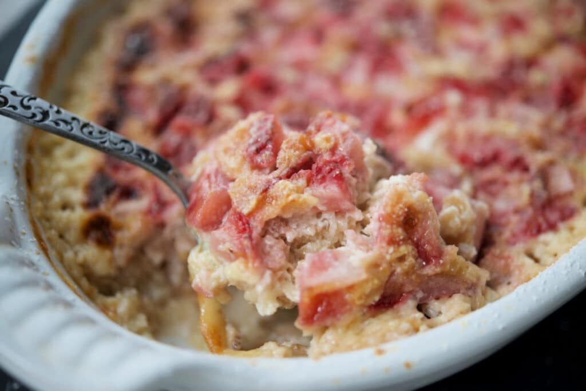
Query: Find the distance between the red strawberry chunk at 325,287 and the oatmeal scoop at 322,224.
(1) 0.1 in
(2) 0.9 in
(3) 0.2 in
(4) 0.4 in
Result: (2) 0.9 in
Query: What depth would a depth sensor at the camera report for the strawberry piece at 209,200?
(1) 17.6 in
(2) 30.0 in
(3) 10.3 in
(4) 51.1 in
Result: (3) 10.3 in
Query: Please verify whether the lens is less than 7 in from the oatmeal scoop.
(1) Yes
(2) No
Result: (2) No
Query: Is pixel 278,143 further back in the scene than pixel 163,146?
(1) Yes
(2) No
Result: (2) No
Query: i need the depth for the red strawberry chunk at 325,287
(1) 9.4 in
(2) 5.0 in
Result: (1) 9.4 in
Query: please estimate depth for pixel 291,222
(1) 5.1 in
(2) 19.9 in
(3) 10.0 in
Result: (3) 10.0 in
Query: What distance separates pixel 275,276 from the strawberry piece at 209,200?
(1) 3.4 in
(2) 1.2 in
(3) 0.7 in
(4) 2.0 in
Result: (2) 1.2 in
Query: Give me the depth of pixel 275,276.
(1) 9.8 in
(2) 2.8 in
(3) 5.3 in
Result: (1) 9.8 in
